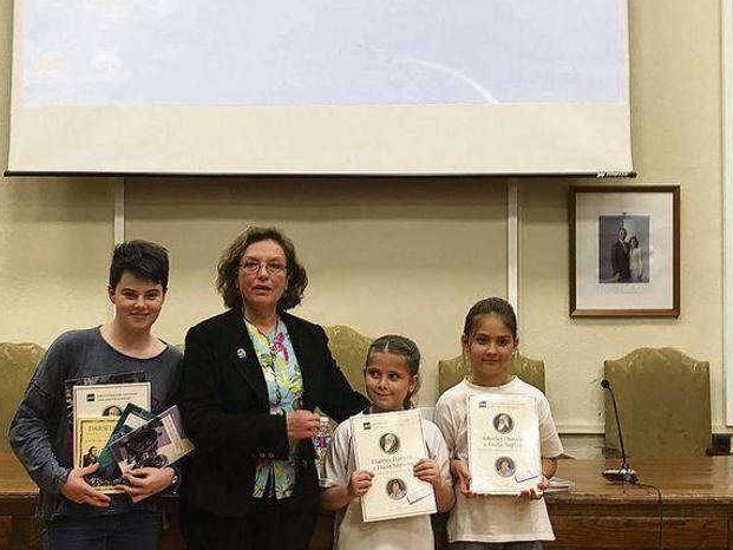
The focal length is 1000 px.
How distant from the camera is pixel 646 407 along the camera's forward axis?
209 inches

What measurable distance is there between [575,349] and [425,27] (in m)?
1.90

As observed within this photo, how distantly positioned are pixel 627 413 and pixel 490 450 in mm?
2444

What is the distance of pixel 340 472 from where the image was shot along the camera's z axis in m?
3.09

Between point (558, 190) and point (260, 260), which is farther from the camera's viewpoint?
point (558, 190)

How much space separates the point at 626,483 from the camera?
365 centimetres

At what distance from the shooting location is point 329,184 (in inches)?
214

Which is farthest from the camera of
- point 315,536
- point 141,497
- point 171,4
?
point 171,4

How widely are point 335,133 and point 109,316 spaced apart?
1.58m

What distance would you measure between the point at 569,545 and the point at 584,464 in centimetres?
74

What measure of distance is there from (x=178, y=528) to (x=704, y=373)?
3.16 meters

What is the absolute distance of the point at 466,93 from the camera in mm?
5250

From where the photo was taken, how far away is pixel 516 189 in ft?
17.8

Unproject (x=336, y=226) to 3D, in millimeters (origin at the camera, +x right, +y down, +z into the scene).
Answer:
(-160, -266, 5436)

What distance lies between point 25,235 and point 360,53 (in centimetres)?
205

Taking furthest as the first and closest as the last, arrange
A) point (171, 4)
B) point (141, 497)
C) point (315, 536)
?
1. point (171, 4)
2. point (315, 536)
3. point (141, 497)

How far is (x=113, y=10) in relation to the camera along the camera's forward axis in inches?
204

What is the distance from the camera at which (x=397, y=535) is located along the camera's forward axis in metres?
3.02

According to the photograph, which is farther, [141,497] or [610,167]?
[610,167]

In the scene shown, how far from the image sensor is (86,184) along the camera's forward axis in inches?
212

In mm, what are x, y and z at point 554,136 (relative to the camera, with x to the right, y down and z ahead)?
(972, -719, 5234)

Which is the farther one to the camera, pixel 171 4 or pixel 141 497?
pixel 171 4

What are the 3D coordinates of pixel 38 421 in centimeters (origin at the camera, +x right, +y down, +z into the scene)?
(-94, 42, 284)
